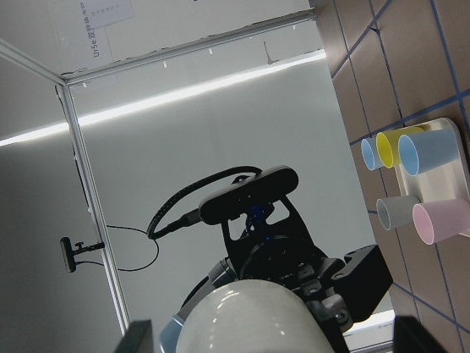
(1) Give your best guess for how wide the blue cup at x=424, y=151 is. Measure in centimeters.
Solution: 6.6 cm wide.
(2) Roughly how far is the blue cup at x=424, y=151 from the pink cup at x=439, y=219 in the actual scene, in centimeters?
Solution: Around 12.3 cm.
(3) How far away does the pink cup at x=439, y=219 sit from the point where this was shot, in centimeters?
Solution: The depth is 68.2 cm.
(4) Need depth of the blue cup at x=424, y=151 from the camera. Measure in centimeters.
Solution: I'd estimate 66.7 cm.
